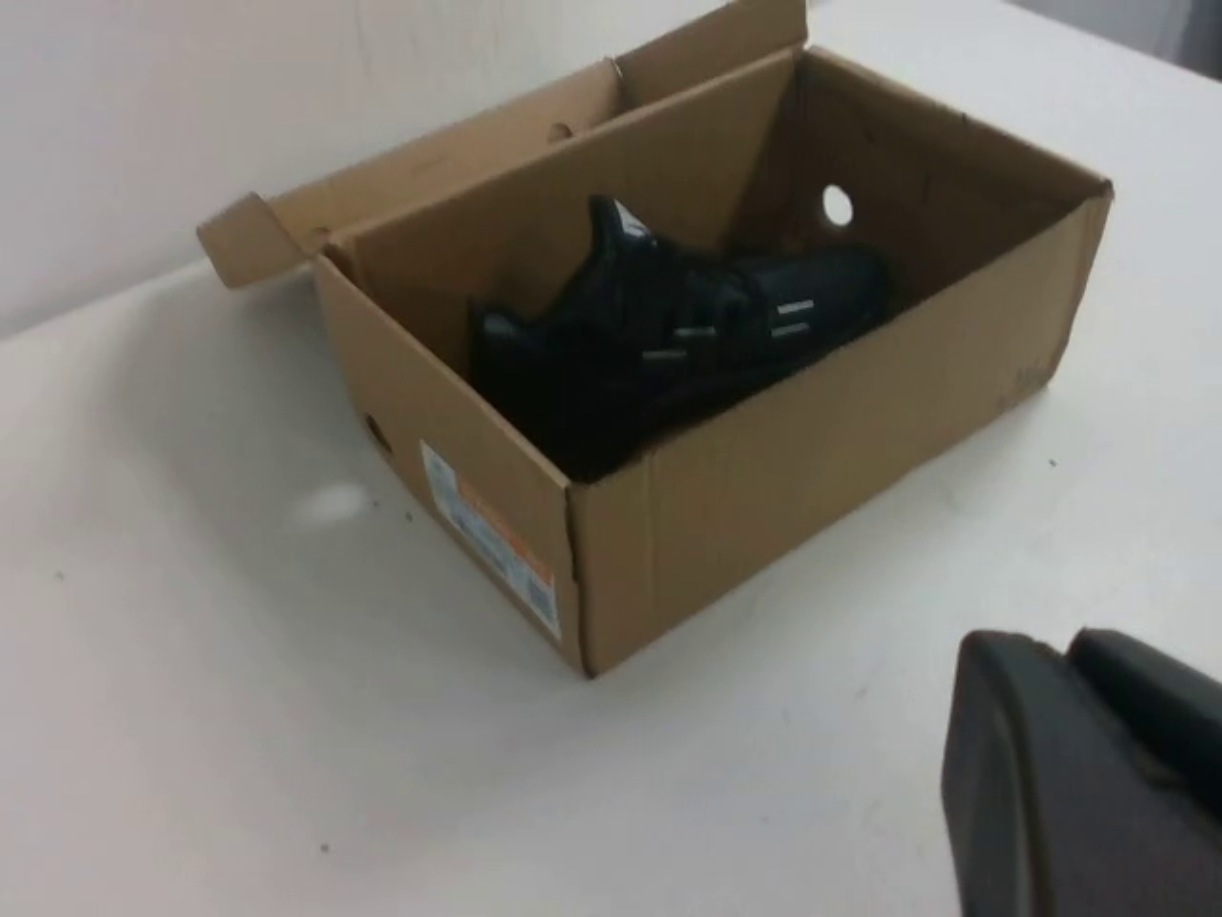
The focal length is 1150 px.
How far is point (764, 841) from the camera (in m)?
0.447
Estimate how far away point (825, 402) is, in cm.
47.9
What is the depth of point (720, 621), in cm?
52.2
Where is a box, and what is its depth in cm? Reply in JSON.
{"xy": [804, 480], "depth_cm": 50.7}
